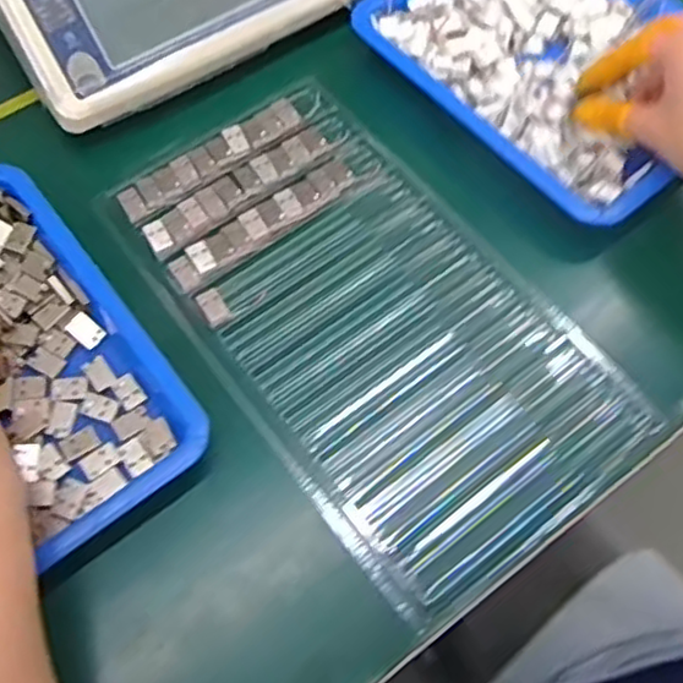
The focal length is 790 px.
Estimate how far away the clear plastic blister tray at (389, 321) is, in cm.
43.4
